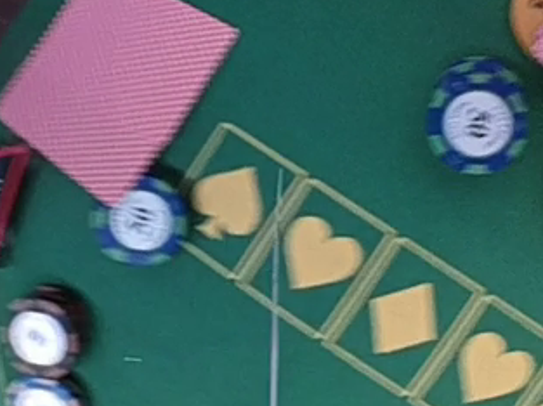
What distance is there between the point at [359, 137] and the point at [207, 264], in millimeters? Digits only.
86
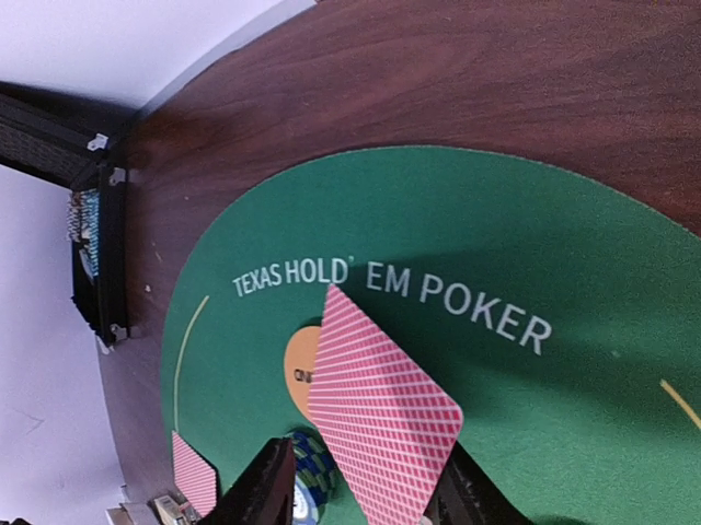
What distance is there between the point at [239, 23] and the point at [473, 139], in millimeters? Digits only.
208
